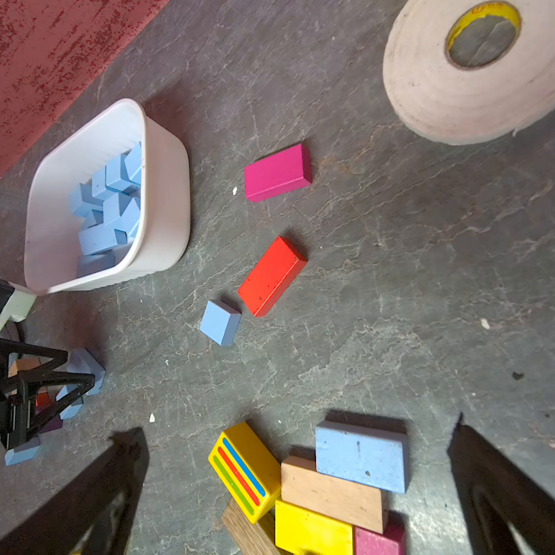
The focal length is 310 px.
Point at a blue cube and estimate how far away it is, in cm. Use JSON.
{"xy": [221, 317], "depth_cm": 27.6}
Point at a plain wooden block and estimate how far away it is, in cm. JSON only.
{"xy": [351, 502], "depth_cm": 20.3}
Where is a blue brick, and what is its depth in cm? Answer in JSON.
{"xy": [363, 455], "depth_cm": 20.0}
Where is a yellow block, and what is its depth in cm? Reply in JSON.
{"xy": [243, 461], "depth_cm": 23.2}
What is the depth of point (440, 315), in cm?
20.0
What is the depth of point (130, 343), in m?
0.366
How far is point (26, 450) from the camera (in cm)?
43.7
